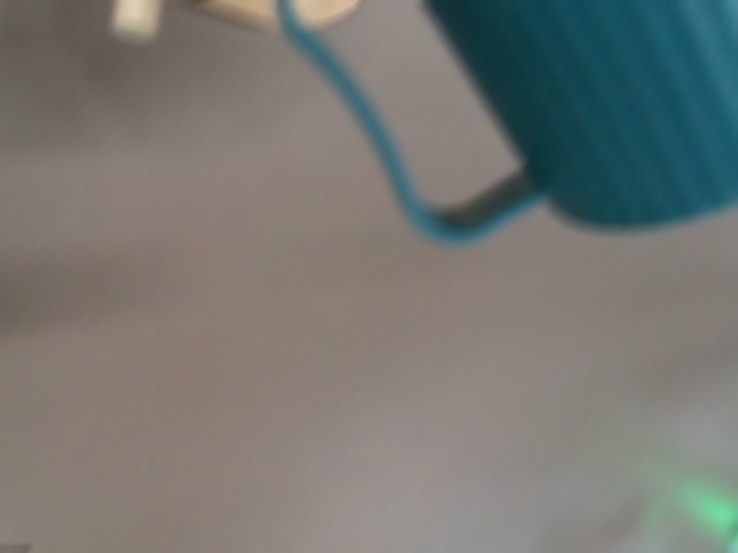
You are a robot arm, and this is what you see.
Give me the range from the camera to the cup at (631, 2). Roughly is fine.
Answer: The depth is 0.14 metres.
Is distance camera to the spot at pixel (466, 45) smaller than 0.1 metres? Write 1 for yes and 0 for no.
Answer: 0
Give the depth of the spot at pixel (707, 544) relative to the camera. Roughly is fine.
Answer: It's roughly 1.13 metres from the lens.
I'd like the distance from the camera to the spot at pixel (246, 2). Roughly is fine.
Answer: Estimated at 0.35 metres.
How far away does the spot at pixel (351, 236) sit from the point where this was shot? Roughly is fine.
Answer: Roughly 0.46 metres from the viewpoint.
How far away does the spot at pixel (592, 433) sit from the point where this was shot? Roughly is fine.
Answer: The spot at pixel (592, 433) sits about 0.76 metres away.
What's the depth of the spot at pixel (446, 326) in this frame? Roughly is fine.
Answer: Around 0.55 metres.
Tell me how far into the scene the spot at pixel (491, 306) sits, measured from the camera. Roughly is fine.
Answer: I'd estimate 0.57 metres.
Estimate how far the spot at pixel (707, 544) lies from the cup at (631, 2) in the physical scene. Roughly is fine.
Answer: The distance is about 1.18 metres.
